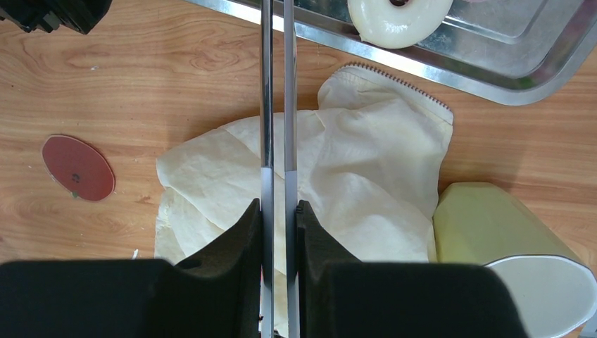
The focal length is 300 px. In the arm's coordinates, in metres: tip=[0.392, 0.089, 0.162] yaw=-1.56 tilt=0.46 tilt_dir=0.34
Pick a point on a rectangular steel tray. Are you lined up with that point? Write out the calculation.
Rectangular steel tray: pixel (508, 47)
Going straight down, the gripper lands at: (303, 154)
Offset right in the picture ~ 0.147 m
Offset up in the picture ~ 0.066 m
Picture right, in the arm's axes = (cos(yaw), sin(yaw)) = (cos(-1.56), sin(-1.56)) = (0.011, -1.000)
Picture up, in the arm's axes = (-sin(yaw), cos(yaw)) = (1.000, 0.011)
Move = offset right * picture right + offset up * picture up = 0.147 * (0.011, -1.000) + 0.066 * (1.000, 0.011) = (0.068, -0.146) m
Target = tip + move = (0.392, 0.089) + (0.068, -0.146) = (0.460, -0.057) m
Length of the move = sqrt(0.068**2 + (-0.146)**2) = 0.161 m
Lined up (within 0.02 m)? 0.161 >= 0.02, so no
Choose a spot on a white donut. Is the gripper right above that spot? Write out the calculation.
White donut: pixel (392, 26)
Going straight down, the gripper lands at: (303, 154)
Offset right in the picture ~ 0.055 m
Offset up in the picture ~ 0.080 m
Picture right, in the arm's axes = (cos(yaw), sin(yaw)) = (cos(-1.56), sin(-1.56)) = (0.011, -1.000)
Picture up, in the arm's axes = (-sin(yaw), cos(yaw)) = (1.000, 0.011)
Move = offset right * picture right + offset up * picture up = 0.055 * (0.011, -1.000) + 0.080 * (1.000, 0.011) = (0.081, -0.054) m
Target = tip + move = (0.392, 0.089) + (0.081, -0.054) = (0.473, 0.035) m
Length of the move = sqrt(0.081**2 + (-0.054)**2) = 0.097 m
Lined up (within 0.02 m)? 0.097 >= 0.02, so no
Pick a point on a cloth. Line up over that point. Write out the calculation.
Cloth: pixel (376, 134)
Going straight down, the gripper lands at: (303, 154)
Offset right in the picture ~ 0.052 m
Offset up in the picture ~ 0.002 m
Picture right, in the arm's axes = (cos(yaw), sin(yaw)) = (cos(-1.56), sin(-1.56)) = (0.011, -1.000)
Picture up, in the arm's axes = (-sin(yaw), cos(yaw)) = (1.000, 0.011)
Move = offset right * picture right + offset up * picture up = 0.052 * (0.011, -1.000) + 0.002 * (1.000, 0.011) = (0.003, -0.052) m
Target = tip + move = (0.392, 0.089) + (0.003, -0.052) = (0.395, 0.037) m
Length of the move = sqrt(0.003**2 + (-0.052)**2) = 0.052 m
Already lined up (within 0.02 m)? 0.052 >= 0.02, so no
